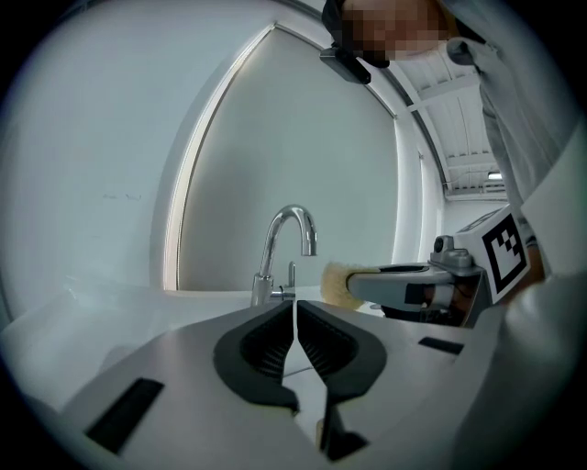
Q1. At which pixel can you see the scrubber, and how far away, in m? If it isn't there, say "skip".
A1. 336,283, 0.156 m

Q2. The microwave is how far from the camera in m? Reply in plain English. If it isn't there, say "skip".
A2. skip

